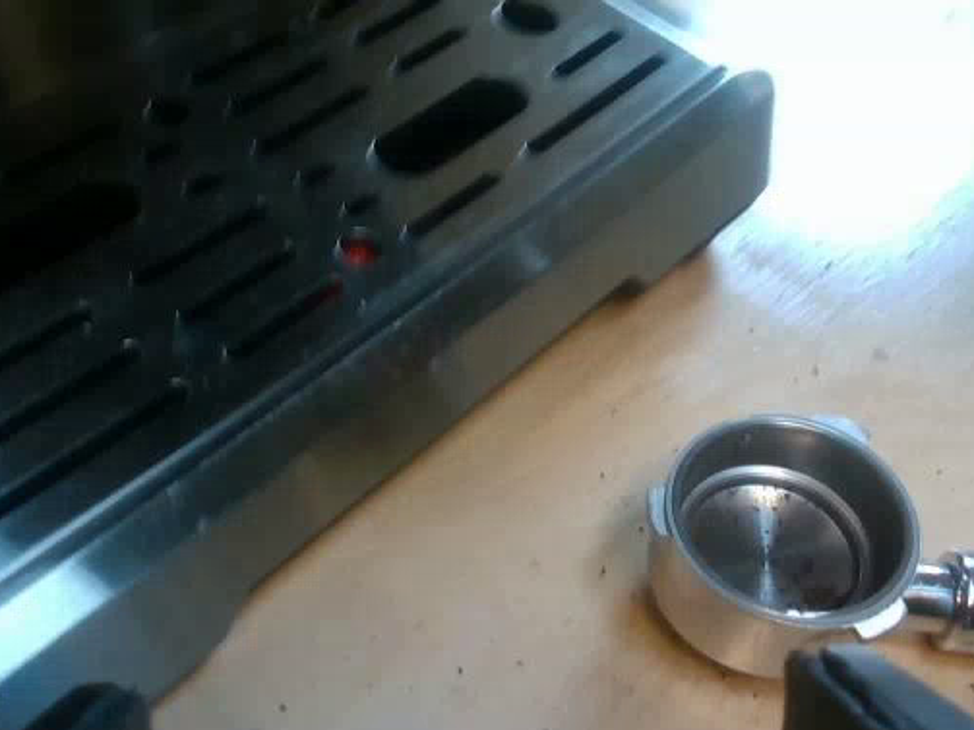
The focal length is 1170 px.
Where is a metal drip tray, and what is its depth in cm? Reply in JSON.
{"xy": [144, 320], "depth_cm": 26.5}
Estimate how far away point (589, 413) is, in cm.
34.0
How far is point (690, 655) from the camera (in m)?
0.30
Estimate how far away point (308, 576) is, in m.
0.30
